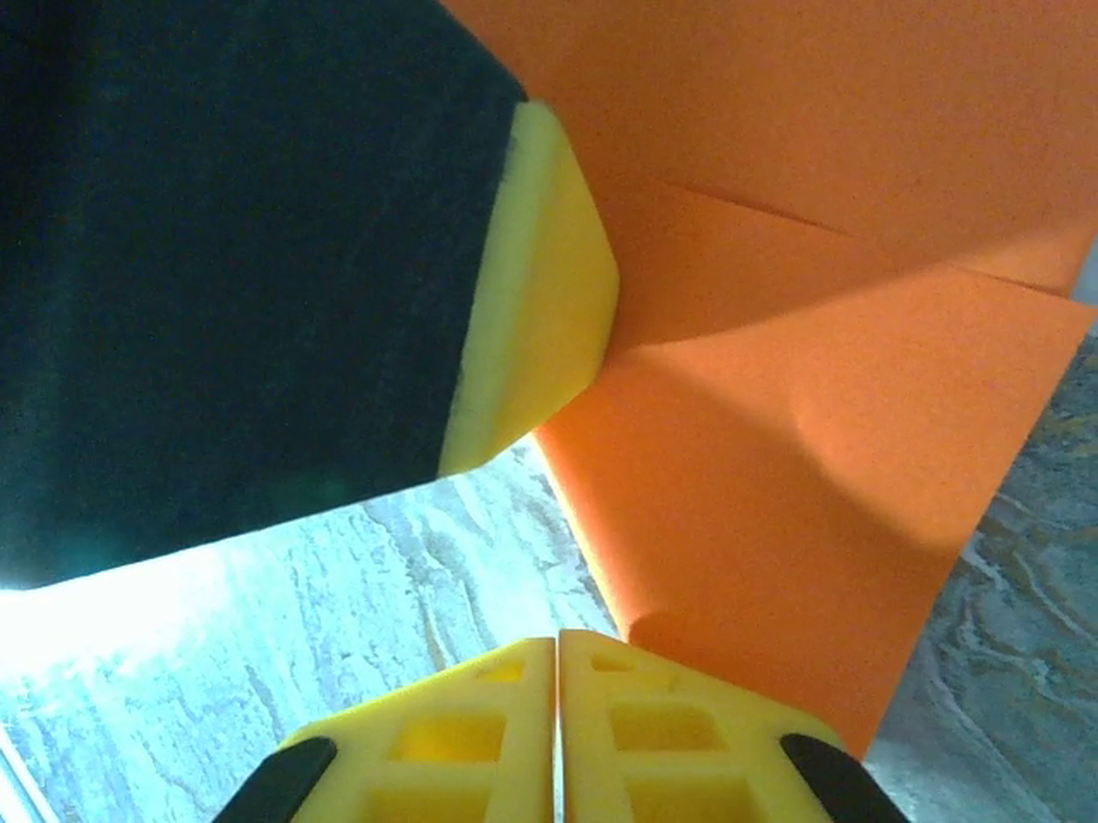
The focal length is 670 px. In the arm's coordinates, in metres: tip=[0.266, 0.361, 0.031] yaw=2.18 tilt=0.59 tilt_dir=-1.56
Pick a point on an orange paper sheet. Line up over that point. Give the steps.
Orange paper sheet: pixel (844, 189)
Where the gripper would land: (599, 628)
Offset right in the image ≈ 0.034 m
Offset up in the image ≈ 0.063 m
Image right, in the arm's axes = (cos(yaw), sin(yaw)) = (cos(2.18), sin(2.18)) = (-0.572, 0.820)
Image up, in the arm's axes = (-sin(yaw), cos(yaw)) = (-0.820, -0.572)
Move = offset right × image right + offset up × image up = 0.034 × (-0.572, 0.820) + 0.063 × (-0.820, -0.572) = (-0.071, -0.008) m
Target = tip + move = (0.266, 0.361) + (-0.071, -0.008) = (0.195, 0.353) m
Length of the move = √((-0.071)² + (-0.008)²) = 0.071 m
Lined up before moving (within 0.02 m)? 0.071 ≥ 0.02, so no
